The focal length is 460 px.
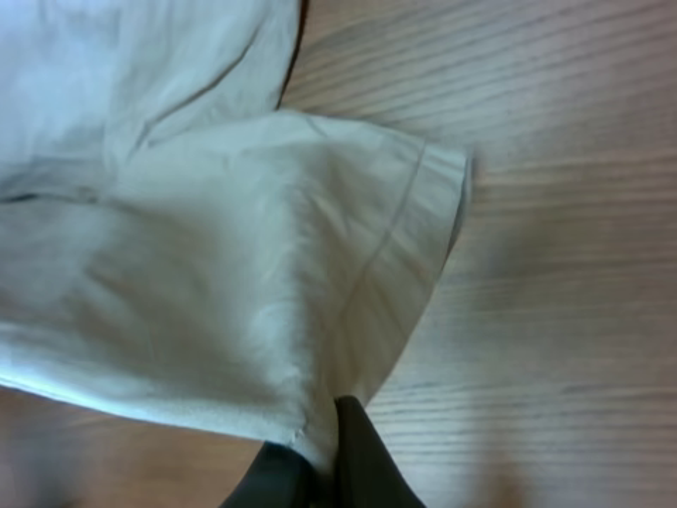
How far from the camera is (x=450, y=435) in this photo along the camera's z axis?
379 millimetres

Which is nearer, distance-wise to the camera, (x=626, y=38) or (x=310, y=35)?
(x=626, y=38)

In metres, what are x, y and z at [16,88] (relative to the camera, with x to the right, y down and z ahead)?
(-0.299, -0.154, 0.410)

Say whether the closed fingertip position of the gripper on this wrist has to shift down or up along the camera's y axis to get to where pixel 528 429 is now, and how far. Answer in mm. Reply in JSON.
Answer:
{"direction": "down", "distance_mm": 102}

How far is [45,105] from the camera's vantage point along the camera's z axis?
0.405 meters

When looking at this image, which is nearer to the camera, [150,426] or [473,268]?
[473,268]

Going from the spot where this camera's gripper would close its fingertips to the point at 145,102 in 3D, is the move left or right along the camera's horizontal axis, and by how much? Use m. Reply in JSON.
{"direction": "left", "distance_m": 0.158}

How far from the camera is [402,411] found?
0.388m

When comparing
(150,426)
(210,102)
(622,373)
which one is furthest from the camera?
(150,426)

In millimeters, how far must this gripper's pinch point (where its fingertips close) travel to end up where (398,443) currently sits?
331

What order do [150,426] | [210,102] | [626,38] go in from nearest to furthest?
[626,38] → [210,102] → [150,426]

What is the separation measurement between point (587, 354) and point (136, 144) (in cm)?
39.5

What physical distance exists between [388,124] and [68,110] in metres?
0.288

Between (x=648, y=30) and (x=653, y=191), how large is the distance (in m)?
0.100

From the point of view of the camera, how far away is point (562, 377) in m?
0.344

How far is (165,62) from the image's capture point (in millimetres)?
365

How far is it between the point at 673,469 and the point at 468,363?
0.513 ft

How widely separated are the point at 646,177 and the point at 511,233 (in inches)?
3.54

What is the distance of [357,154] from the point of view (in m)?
0.340

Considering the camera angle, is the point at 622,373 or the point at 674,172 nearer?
the point at 674,172

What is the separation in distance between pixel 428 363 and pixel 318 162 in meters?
0.182

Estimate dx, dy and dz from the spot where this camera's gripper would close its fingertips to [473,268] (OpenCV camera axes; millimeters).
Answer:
(105, -23, 253)

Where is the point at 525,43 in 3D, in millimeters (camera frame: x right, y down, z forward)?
(125, -141, 308)

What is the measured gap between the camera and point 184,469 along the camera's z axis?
18.81 inches

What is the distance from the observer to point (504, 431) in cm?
36.5

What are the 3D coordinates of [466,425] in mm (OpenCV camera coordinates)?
(103, 139, 374)

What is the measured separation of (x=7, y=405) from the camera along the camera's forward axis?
1.789 feet
